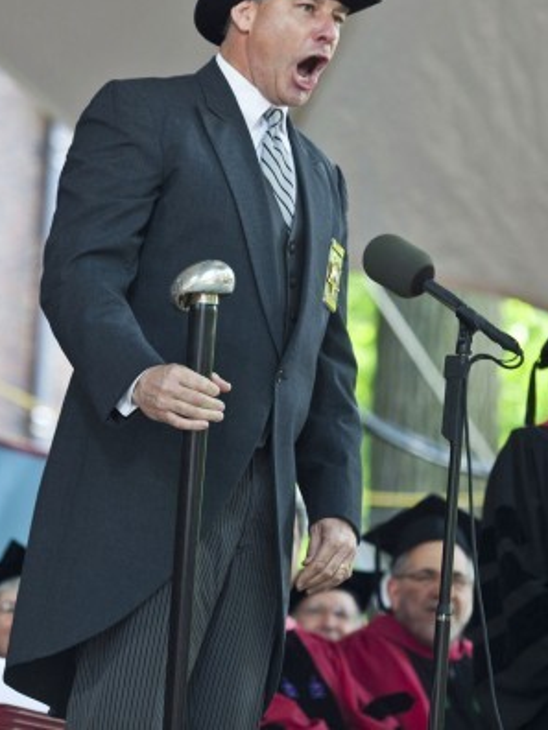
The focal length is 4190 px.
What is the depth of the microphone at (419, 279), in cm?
793.4
